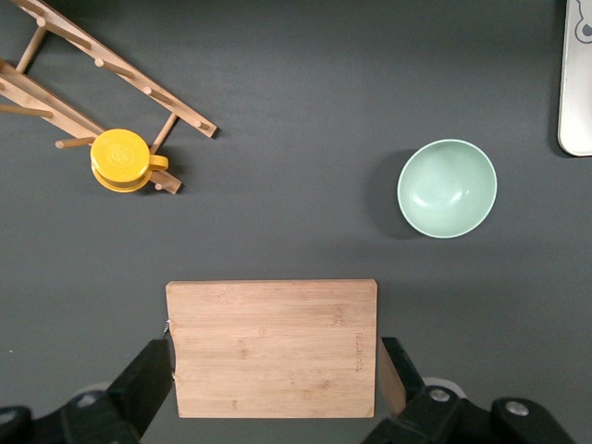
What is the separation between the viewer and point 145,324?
0.589 meters

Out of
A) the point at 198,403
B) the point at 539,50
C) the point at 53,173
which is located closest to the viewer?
the point at 539,50

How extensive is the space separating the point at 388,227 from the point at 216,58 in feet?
1.163

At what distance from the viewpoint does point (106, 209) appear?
557mm

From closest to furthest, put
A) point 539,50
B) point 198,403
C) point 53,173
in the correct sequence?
point 539,50 → point 53,173 → point 198,403

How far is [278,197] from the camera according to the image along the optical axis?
54.8 centimetres

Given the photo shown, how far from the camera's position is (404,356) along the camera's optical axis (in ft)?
0.427

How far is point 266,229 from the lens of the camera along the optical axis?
557 millimetres

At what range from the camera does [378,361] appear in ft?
1.929

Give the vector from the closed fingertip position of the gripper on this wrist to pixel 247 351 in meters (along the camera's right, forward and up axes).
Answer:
(-0.073, 0.415, -0.142)

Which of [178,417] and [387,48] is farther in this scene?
[178,417]

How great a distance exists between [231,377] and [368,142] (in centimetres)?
43.5

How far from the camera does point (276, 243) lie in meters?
0.561

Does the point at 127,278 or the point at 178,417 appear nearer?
the point at 127,278

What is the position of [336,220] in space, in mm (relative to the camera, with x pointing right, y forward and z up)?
(58, 552, 8)

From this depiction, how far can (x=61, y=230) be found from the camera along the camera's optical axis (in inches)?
22.22

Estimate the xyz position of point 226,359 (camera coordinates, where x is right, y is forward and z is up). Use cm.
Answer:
(-11.8, 58.3, -21.8)

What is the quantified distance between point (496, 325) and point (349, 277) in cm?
25.4

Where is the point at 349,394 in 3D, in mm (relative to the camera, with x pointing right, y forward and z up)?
(83, 590, -279)

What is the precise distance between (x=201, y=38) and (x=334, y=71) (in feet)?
0.645

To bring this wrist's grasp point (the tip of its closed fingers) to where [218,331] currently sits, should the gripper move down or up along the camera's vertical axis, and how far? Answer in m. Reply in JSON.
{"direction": "down", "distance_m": 0.107}

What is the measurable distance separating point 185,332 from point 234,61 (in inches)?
16.66

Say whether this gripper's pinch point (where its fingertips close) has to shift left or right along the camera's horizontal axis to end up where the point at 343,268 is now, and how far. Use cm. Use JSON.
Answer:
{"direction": "right", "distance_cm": 8.1}

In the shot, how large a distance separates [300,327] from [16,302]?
0.471m

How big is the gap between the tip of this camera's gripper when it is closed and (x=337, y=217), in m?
0.400

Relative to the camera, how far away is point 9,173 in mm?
550
